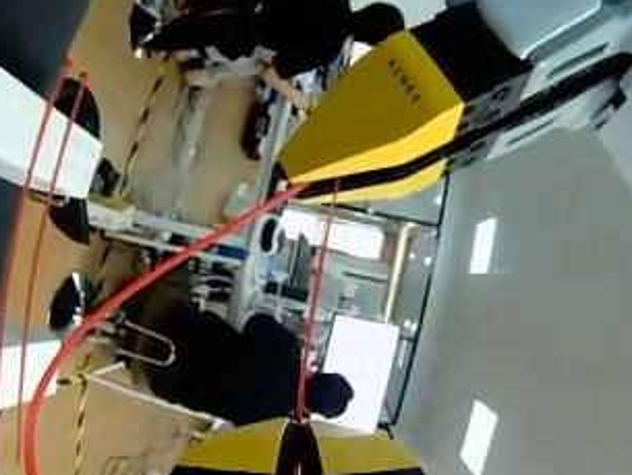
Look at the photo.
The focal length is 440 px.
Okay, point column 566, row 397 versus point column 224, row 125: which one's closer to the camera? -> point column 566, row 397
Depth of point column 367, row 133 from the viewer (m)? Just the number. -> 0.11
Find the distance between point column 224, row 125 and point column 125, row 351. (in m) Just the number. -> 2.23
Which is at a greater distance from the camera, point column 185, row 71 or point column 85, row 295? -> point column 185, row 71
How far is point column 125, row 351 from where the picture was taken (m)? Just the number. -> 1.52
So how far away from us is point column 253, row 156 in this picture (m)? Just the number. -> 4.21
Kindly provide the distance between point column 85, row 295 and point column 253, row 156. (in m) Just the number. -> 2.67
